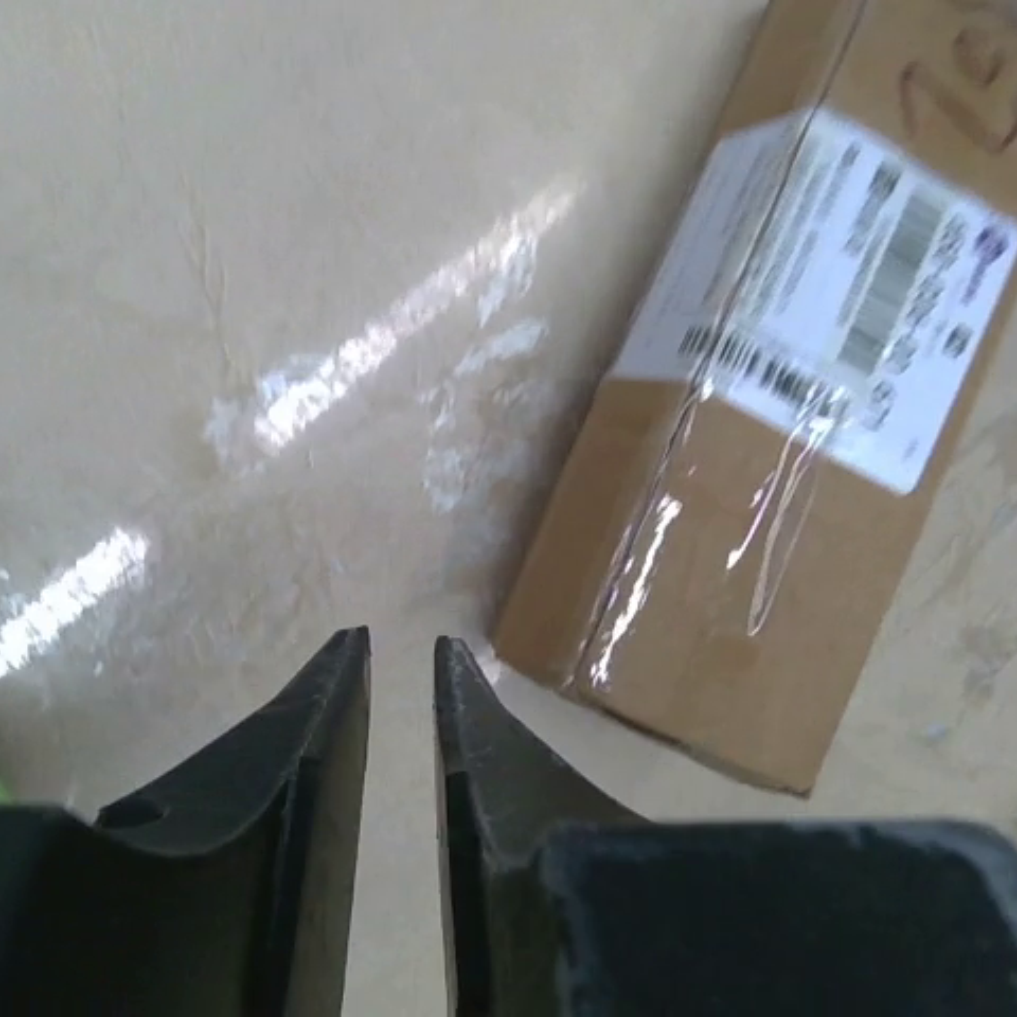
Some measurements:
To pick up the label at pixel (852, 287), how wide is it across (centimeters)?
Roughly 8.2 cm.
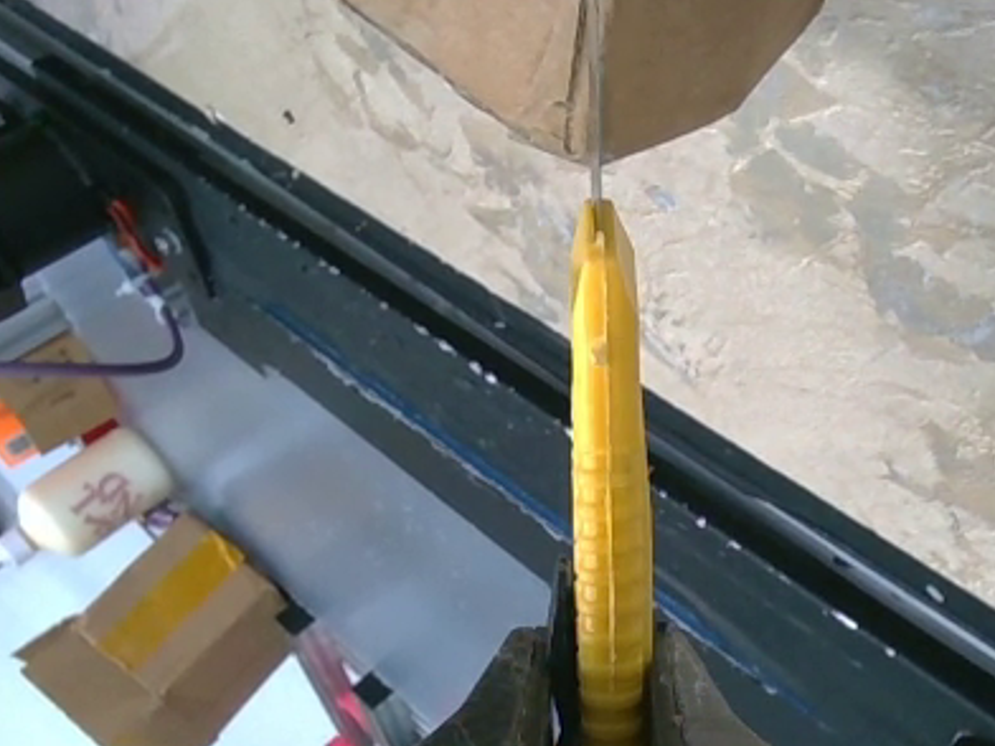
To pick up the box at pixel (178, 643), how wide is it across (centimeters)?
Roughly 18.4 cm.
